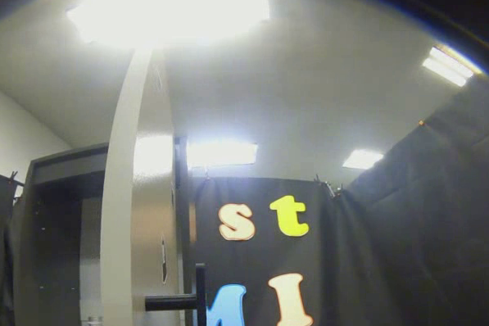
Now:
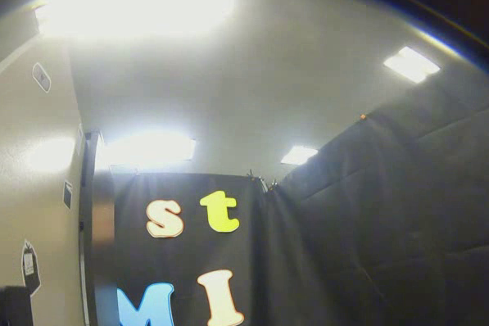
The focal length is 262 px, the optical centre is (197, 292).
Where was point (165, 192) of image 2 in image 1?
[235, 196]
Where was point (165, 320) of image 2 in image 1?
[236, 321]
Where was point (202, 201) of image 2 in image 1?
[272, 206]
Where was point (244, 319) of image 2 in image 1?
[313, 321]
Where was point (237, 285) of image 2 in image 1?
[307, 288]
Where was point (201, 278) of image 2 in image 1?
[272, 281]
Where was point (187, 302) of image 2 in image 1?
[257, 304]
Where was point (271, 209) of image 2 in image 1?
[339, 214]
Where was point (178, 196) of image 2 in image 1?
[248, 200]
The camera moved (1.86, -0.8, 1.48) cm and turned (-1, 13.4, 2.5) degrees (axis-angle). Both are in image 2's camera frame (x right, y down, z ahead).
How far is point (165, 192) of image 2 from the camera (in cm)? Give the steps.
Match in image 1: (235, 196)
Lens distortion: too large to triangulate
Depth by eye ≈ 49.2 cm
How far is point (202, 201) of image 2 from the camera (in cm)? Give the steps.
Match in image 1: (272, 206)
Lens distortion: too large to triangulate
Depth by eye ≈ 49.9 cm
